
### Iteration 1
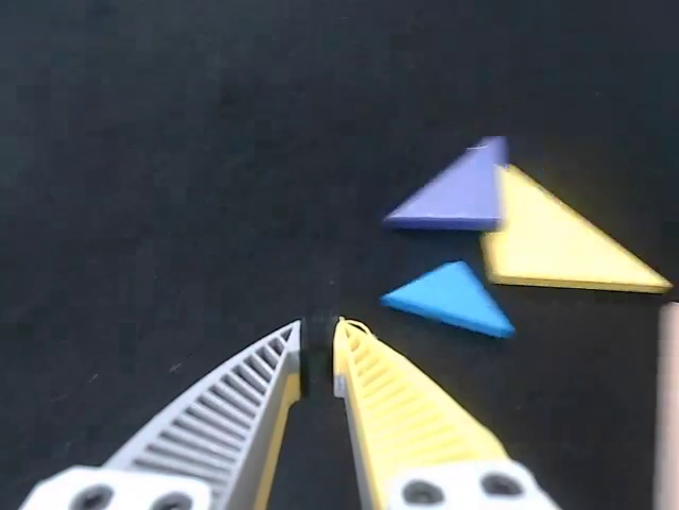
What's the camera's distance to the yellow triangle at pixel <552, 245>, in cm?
20.3
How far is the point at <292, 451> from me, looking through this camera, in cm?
16.7
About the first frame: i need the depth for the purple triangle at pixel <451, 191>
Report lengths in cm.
20.8

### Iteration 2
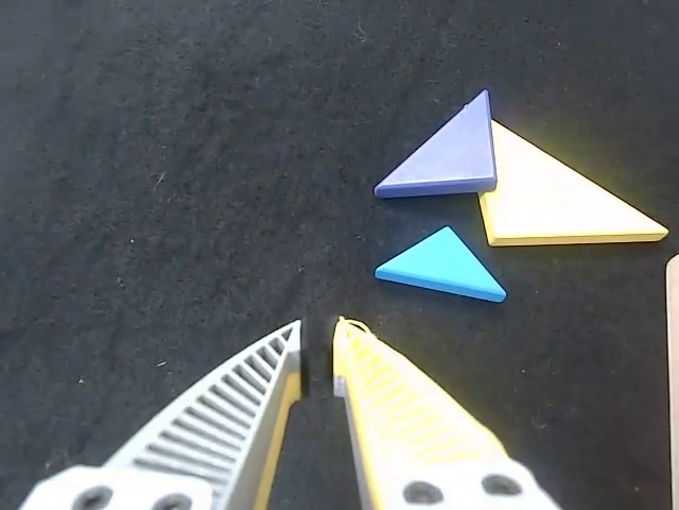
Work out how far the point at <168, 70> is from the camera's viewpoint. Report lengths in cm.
23.8
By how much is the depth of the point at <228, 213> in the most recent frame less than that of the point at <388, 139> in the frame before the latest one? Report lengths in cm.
3.5
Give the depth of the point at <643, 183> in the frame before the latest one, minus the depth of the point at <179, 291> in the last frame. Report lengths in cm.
4.7
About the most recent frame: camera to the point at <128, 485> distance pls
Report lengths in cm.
7.4
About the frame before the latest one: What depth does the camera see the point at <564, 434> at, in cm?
17.5
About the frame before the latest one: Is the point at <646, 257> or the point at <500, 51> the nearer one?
point at <646, 257>
